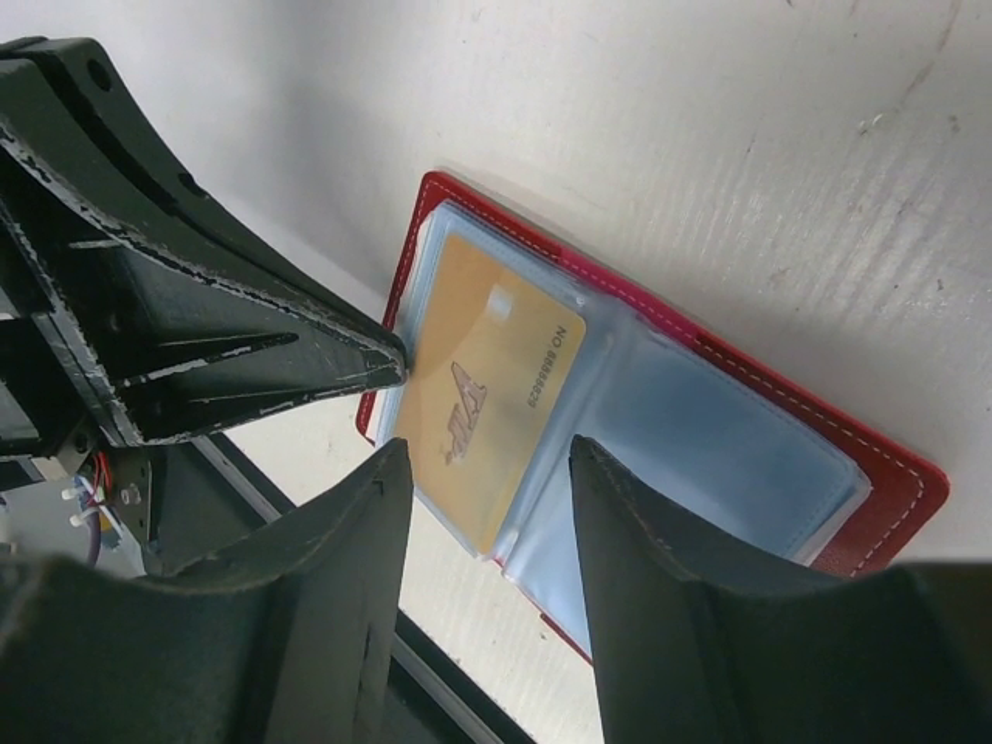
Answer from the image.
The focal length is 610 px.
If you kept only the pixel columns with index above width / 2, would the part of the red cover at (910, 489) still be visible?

yes

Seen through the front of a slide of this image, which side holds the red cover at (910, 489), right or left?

right

